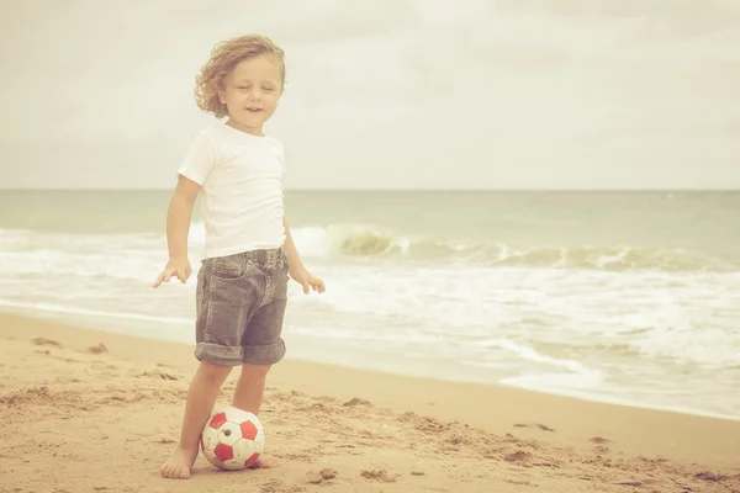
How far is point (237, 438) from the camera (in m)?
3.387
